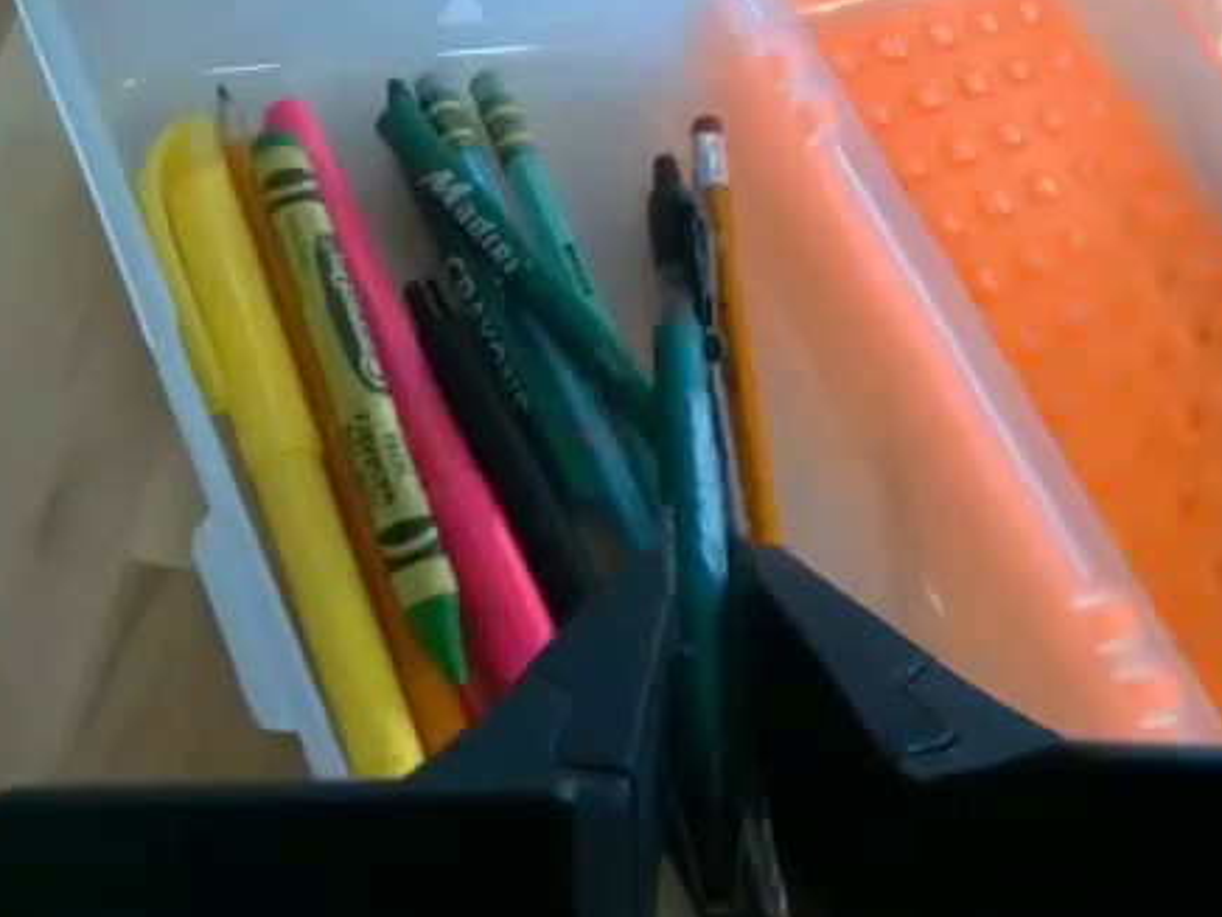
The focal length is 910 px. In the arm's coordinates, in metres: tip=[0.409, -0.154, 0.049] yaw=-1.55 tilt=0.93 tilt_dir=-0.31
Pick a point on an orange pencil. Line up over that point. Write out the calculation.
Orange pencil: pixel (430, 694)
Where the gripper would land: (558, 674)
Offset right in the image ≈ -0.022 m
Offset up in the image ≈ -0.007 m
Image right, in the arm's axes = (cos(yaw), sin(yaw)) = (cos(-1.55), sin(-1.55)) = (0.021, -1.000)
Image up, in the arm's axes = (-sin(yaw), cos(yaw)) = (1.000, 0.021)
Move = offset right × image right + offset up × image up = -0.022 × (0.021, -1.000) + (-0.007) × (1.000, 0.021) = (-0.007, 0.022) m
Target = tip + move = (0.409, -0.154) + (-0.007, 0.022) = (0.402, -0.132) m
Length of the move = √((-0.007)² + 0.022²) = 0.023 m
Lined up already (within 0.02 m)? 0.023 ≥ 0.02, so no
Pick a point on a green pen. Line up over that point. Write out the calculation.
Green pen: pixel (447, 192)
Where the gripper would land: (558, 674)
Offset right in the image ≈ -0.029 m
Offset up in the image ≈ 0.079 m
Image right, in the arm's axes = (cos(yaw), sin(yaw)) = (cos(-1.55), sin(-1.55)) = (0.021, -1.000)
Image up, in the arm's axes = (-sin(yaw), cos(yaw)) = (1.000, 0.021)
Move = offset right × image right + offset up × image up = -0.029 × (0.021, -1.000) + 0.079 × (1.000, 0.021) = (0.078, 0.031) m
Target = tip + move = (0.409, -0.154) + (0.078, 0.031) = (0.487, -0.123) m
Length of the move = √(0.078² + 0.031²) = 0.084 m
Lined up already (within 0.02 m)? 0.084 ≥ 0.02, so no
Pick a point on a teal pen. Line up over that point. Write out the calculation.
Teal pen: pixel (623, 500)
Where the gripper would land: (558, 674)
Offset right in the image ≈ 0.005 m
Offset up in the image ≈ 0.025 m
Image right, in the arm's axes = (cos(yaw), sin(yaw)) = (cos(-1.55), sin(-1.55)) = (0.021, -1.000)
Image up, in the arm's axes = (-sin(yaw), cos(yaw)) = (1.000, 0.021)
Move = offset right × image right + offset up × image up = 0.005 × (0.021, -1.000) + 0.025 × (1.000, 0.021) = (0.025, -0.004) m
Target = tip + move = (0.409, -0.154) + (0.025, -0.004) = (0.434, -0.158) m
Length of the move = √(0.025² + (-0.004)²) = 0.025 m
Lined up already (within 0.02 m)? 0.025 ≥ 0.02, so no
